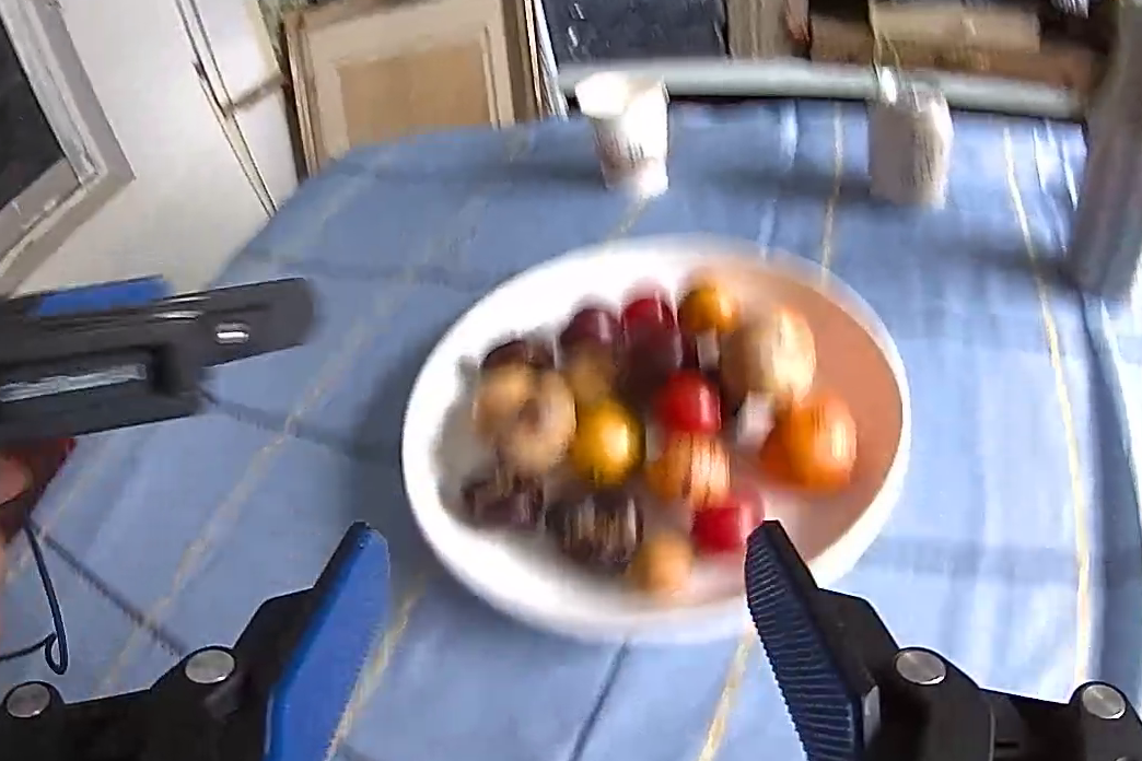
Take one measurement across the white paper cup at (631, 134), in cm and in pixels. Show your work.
Physical size: about 6.2 cm
Endpoints: (592, 136), (668, 133)
Size in the image = sqrt((668 - 592)^2 + (136 - 133)^2) = 76 px
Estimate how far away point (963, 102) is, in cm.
110.4
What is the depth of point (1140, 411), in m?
0.285
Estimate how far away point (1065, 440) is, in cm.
29.2
